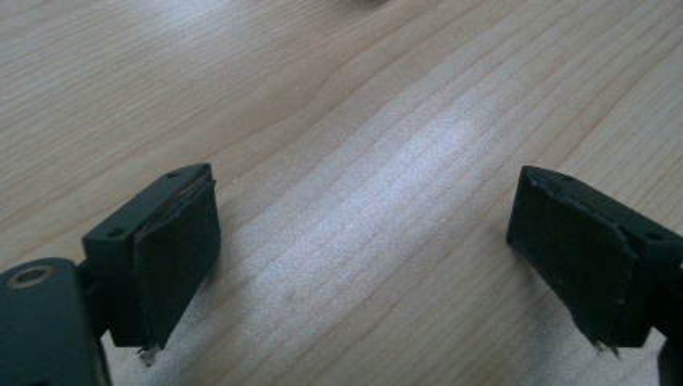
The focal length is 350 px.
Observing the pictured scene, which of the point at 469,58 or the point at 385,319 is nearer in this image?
the point at 385,319

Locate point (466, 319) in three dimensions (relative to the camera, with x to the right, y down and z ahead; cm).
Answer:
(3.5, 3.5, 9.7)

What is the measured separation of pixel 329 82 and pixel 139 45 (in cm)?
7.4

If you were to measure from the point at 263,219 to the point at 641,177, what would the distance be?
0.125 meters

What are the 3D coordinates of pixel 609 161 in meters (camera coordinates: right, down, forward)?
(0.091, -0.011, 0.118)

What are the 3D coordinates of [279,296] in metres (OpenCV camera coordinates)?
(-0.017, 0.029, 0.098)

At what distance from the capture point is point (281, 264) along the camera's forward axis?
0.101 m

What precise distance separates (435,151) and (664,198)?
2.98 inches

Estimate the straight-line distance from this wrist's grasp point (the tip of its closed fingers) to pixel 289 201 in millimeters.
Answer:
22

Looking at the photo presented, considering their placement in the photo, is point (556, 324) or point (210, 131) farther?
point (210, 131)

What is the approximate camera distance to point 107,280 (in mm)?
63

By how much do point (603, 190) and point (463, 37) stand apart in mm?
75

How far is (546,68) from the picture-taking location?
0.132 m

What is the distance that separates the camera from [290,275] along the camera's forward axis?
0.100 metres

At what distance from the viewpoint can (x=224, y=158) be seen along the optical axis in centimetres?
11.4

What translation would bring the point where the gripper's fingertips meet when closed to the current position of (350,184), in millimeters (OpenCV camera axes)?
(-2, 2, 4)

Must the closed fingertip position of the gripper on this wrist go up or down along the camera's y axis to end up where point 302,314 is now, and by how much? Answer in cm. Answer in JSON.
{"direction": "down", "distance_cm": 3.8}

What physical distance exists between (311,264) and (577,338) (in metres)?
0.077

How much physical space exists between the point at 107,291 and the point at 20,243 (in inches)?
2.55

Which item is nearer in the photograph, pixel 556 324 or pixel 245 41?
pixel 556 324

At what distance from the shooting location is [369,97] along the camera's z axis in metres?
0.125

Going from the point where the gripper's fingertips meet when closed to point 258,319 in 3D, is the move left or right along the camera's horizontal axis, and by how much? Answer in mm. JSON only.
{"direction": "left", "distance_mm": 27}

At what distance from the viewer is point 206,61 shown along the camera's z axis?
129mm

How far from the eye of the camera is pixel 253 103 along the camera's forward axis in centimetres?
12.2

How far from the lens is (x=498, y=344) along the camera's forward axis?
0.311ft
